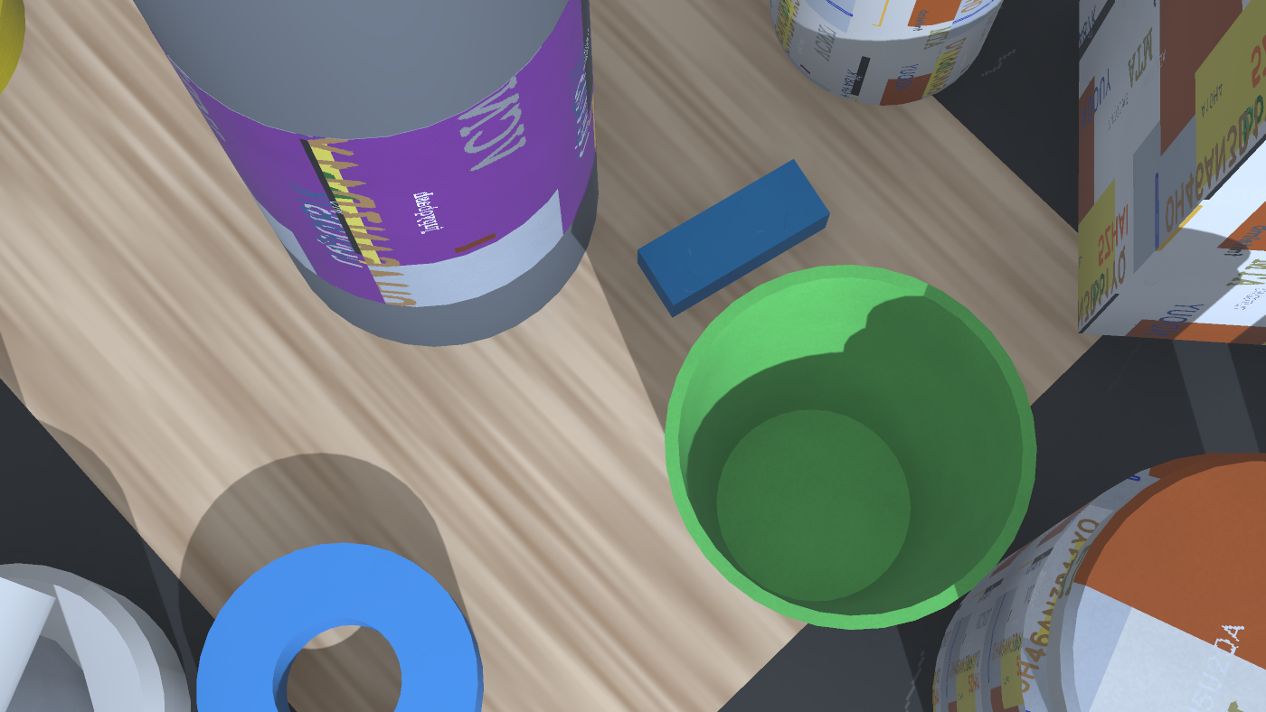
Query: What's the depth of the cup at pixel (850, 446) in this frame? Answer in cm.
Result: 47.6 cm
Query: Determine the distance from the spot at (1261, 269) to the cup at pixel (850, 446). Answer in cm.
Result: 11.3 cm
Query: is the camera less than 31 cm away from the block at pixel (732, 238)
Write 1 for yes and 0 for no.
Result: 0
Query: Would the spot at (994, 4) be farther from the viewpoint than the spot at (1008, 669)? Write 1 for yes and 0 for no.
Result: 1
Query: In this image, is the spot at (1041, 266) over 100 cm away from the camera? Write 1 for yes and 0 for no.
Result: 0
Query: Next, the distance between the block at pixel (732, 238) and the spot at (339, 113). Answer in cm.
Result: 17.7 cm
Query: Determine the distance from the spot at (1008, 669) to the spot at (317, 634). Answer in cm.
Result: 18.8 cm
Query: Given 20 cm, is the spot at (1261, 269) nearer the camera than that? Write 1 for yes and 0 for no.
Result: 0
